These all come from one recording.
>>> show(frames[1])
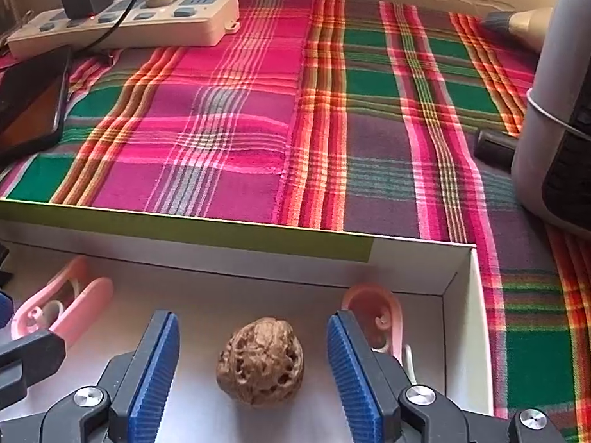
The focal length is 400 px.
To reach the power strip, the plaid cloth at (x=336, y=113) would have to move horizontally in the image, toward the left.
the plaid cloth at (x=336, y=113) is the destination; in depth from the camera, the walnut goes farther
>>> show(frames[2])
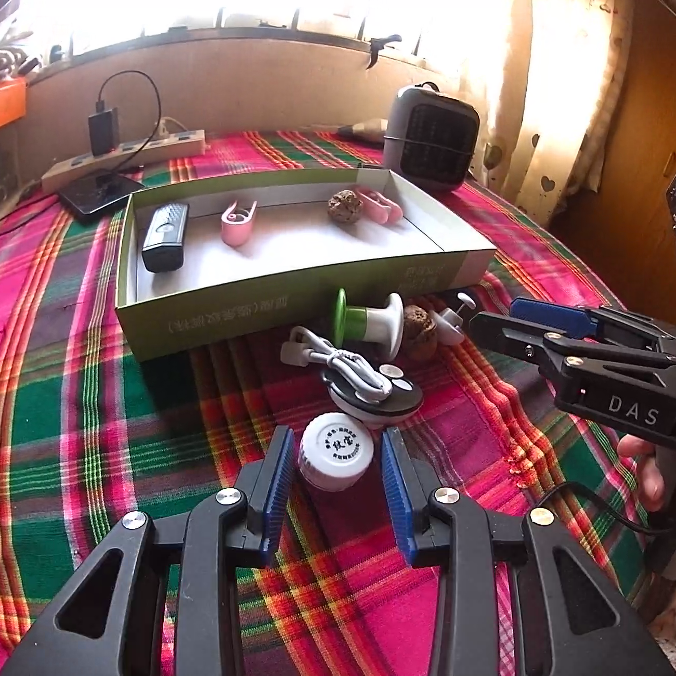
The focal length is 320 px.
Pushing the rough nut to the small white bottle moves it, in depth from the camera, closer
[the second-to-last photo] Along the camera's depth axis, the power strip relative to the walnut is farther.
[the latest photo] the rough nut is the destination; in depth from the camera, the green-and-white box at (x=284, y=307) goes farther
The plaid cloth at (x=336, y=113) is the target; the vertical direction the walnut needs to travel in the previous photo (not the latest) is up.
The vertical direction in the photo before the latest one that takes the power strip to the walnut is down.
